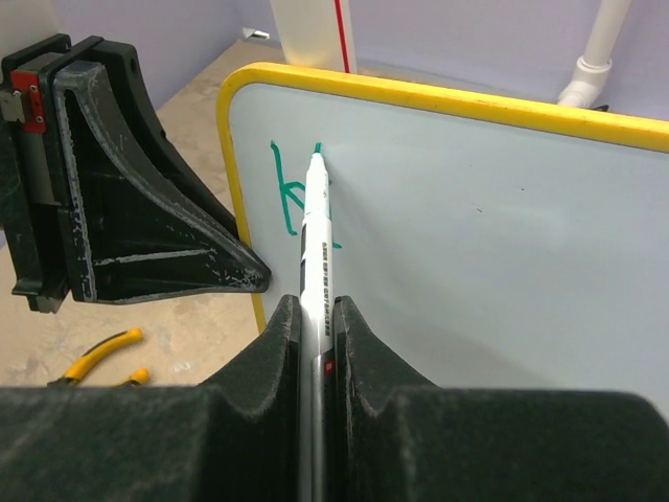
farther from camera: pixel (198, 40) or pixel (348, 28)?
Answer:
pixel (198, 40)
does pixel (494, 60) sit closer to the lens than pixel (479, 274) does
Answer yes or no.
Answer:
no
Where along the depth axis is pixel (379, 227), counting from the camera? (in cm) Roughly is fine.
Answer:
18
